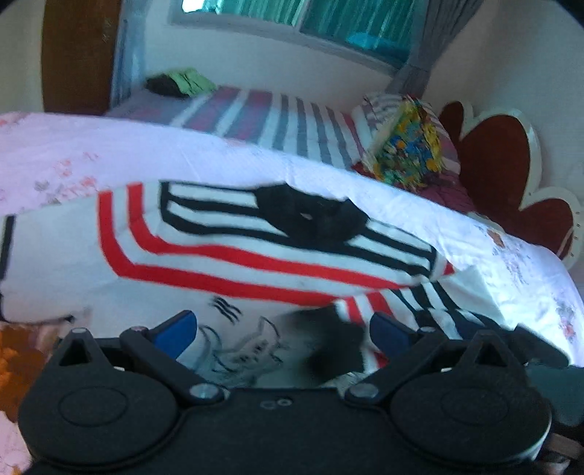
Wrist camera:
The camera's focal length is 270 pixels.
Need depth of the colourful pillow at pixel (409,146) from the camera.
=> 115.8 centimeters.
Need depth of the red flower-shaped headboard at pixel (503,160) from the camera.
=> 104.0 centimeters.
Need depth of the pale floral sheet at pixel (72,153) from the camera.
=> 33.0 centimeters.
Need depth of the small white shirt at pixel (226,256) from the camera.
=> 27.9 centimeters.
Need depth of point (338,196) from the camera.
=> 42.5 centimeters.
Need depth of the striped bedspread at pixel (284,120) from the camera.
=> 129.9 centimeters.
